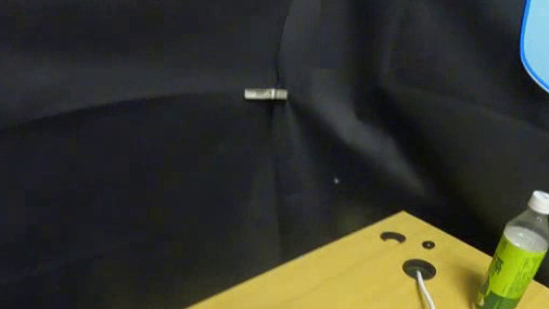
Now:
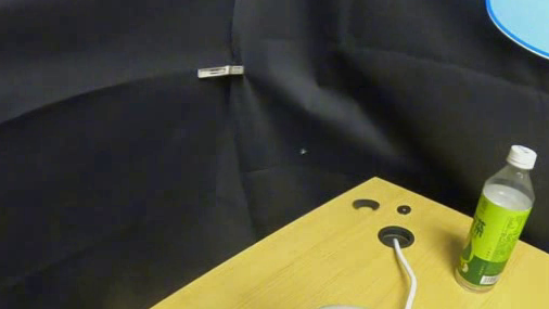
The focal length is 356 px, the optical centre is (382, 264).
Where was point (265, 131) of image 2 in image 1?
[302, 157]
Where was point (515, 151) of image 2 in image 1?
[536, 196]
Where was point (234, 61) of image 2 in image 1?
[280, 85]
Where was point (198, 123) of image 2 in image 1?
[239, 143]
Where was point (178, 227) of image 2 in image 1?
[209, 240]
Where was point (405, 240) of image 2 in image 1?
[427, 272]
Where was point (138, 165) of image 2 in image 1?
[178, 176]
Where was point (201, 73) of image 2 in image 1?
[247, 93]
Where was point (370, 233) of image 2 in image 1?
[395, 264]
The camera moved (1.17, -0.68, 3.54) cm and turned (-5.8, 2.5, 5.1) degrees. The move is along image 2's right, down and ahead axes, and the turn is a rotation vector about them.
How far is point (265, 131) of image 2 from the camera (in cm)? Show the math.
Match in image 1: (302, 157)
Lens distortion: too large to triangulate
Depth ≈ 72.9 cm
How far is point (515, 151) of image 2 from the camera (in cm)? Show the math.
Match in image 1: (536, 196)
Lens distortion: too large to triangulate
Depth ≈ 35.7 cm
